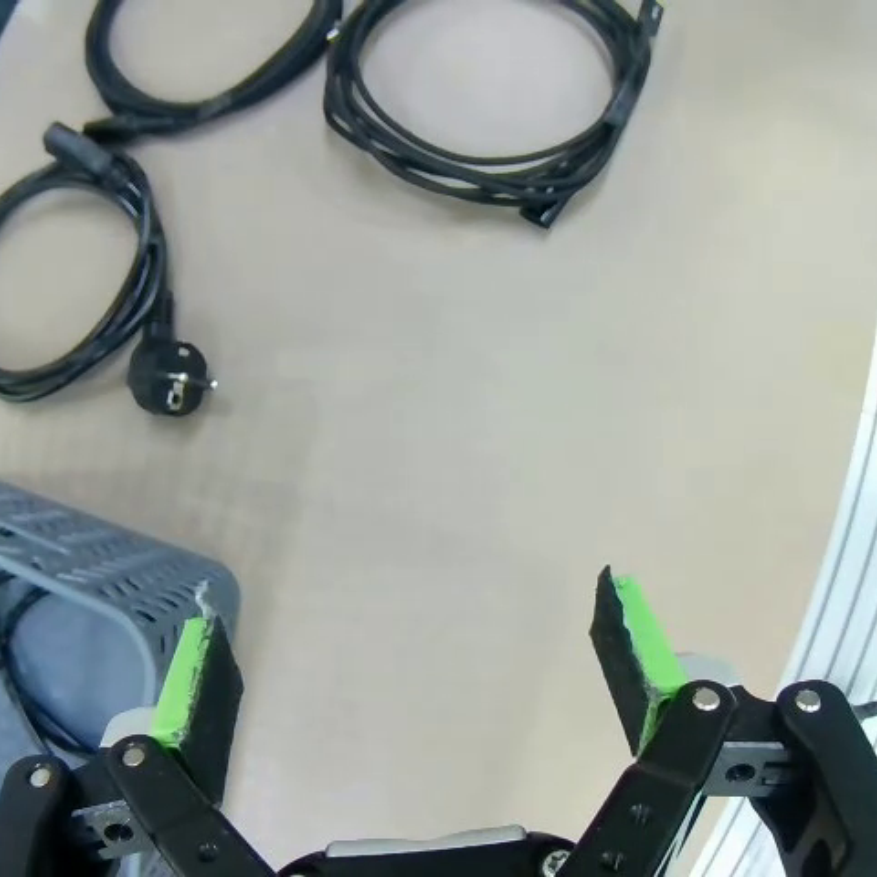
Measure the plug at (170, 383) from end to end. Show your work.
True size ≈ 3.6 cm
Opposite edges: (163, 414), (181, 343)
Apparent size = √((181 - 163)² + (414 - 343)²) = 73 px
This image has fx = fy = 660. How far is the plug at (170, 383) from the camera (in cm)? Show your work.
Distance = focal length · true size / apparent size = 660 · 3.6 / 73 = 32.5 cm
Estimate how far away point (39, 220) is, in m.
0.34
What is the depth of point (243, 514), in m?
0.34
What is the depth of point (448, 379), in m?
0.33
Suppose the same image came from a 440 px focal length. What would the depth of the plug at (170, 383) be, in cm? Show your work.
Distance = focal length · true size / apparent size = 440 · 3.6 / 73 = 21.7 cm
